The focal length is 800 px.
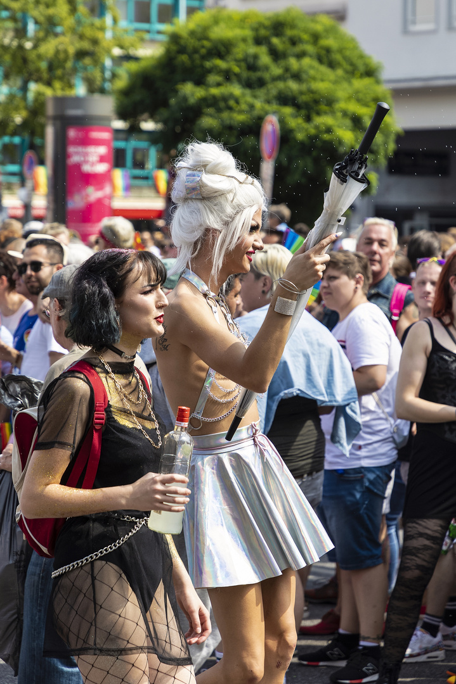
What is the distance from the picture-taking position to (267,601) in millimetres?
2658

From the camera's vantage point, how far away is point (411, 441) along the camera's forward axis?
4.77 metres

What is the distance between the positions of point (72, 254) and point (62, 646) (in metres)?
3.63

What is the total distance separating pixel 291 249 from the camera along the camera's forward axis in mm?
5078

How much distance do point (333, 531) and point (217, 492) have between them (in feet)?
5.98

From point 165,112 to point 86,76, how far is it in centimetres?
771

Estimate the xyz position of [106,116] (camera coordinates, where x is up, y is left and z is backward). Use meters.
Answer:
(3.94, 2.13, -13.97)

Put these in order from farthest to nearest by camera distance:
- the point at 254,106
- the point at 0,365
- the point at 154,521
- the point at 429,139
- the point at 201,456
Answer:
1. the point at 429,139
2. the point at 254,106
3. the point at 0,365
4. the point at 201,456
5. the point at 154,521

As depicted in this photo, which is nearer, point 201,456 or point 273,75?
point 201,456

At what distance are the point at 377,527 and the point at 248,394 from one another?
1.99m

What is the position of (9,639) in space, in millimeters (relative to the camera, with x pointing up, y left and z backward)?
(-1093, 801, -2930)

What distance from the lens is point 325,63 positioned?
72.4ft

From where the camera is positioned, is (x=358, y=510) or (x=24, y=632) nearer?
(x=24, y=632)

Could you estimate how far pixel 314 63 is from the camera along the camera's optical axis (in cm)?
2161

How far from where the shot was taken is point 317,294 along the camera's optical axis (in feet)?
17.9

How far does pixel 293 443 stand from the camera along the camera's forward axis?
383cm

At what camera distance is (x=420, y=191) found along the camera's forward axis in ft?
88.6

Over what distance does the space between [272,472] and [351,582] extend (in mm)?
1800

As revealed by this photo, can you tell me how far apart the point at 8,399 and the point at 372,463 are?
6.53 ft

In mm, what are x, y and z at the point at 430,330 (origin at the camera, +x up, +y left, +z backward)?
(54, -940, -3703)

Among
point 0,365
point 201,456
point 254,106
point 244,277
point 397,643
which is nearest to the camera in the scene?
point 201,456

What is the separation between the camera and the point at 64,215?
13812mm

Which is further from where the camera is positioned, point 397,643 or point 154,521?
point 397,643
